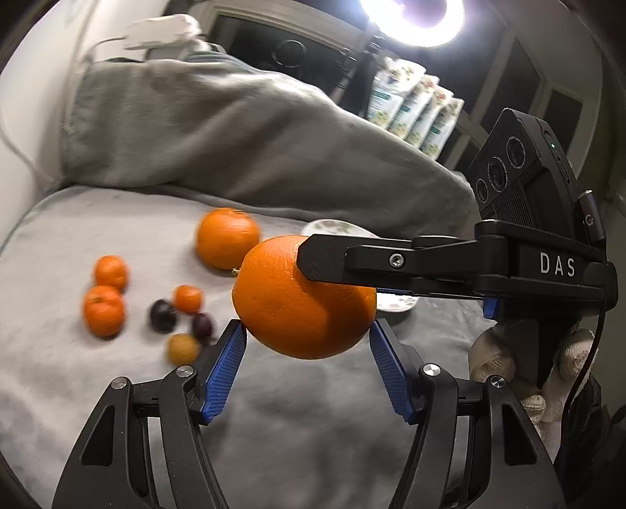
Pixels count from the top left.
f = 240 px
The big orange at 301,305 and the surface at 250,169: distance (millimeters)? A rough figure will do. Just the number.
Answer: 298
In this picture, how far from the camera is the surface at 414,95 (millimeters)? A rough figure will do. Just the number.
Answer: 471
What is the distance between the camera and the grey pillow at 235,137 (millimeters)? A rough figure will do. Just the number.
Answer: 283
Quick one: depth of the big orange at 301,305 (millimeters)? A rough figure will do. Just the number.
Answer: 97
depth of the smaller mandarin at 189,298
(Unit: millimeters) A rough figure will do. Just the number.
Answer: 186
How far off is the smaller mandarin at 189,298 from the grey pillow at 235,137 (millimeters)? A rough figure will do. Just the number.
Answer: 220
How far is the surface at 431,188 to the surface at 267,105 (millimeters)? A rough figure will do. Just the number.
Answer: 356
